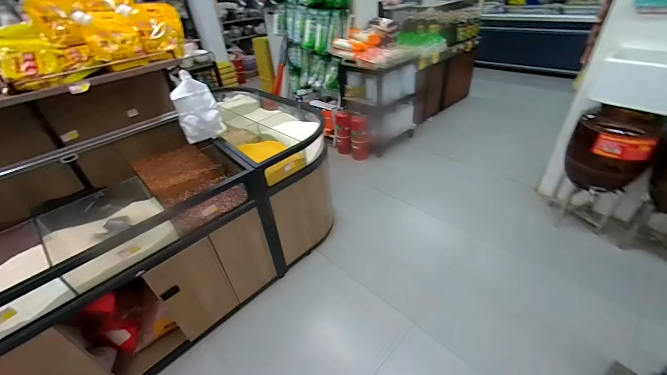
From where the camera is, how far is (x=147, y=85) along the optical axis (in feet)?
4.837

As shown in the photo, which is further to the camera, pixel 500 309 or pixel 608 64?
pixel 500 309

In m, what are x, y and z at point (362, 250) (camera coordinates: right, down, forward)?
(0.196, 0.426, 1.989)

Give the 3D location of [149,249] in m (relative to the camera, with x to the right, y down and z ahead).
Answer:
(-0.738, 0.248, 1.185)

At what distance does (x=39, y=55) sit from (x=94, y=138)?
1.616 ft

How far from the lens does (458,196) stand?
8.114ft

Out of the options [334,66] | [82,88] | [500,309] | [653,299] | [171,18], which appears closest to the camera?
[82,88]

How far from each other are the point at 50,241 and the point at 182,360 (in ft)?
2.609

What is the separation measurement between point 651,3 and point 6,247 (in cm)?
312.7

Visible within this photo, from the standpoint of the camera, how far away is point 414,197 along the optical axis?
267.4 centimetres

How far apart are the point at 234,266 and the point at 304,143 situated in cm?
72.9

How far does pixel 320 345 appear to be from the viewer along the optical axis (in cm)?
151.9

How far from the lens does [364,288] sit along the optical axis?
5.926ft

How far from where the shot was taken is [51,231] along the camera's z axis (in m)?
1.200

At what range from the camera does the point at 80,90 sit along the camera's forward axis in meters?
1.094

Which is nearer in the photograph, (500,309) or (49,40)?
(49,40)

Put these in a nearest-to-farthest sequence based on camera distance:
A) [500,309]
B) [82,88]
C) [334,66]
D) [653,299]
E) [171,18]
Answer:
[82,88] → [171,18] → [653,299] → [500,309] → [334,66]

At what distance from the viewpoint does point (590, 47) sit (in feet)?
5.436

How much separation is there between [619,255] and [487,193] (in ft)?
2.838

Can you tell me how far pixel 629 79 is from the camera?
1472mm

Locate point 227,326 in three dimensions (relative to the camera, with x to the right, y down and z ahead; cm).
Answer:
(-55.5, 72.7, 155.0)

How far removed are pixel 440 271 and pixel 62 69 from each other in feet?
7.495

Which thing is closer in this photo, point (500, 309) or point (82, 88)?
point (82, 88)
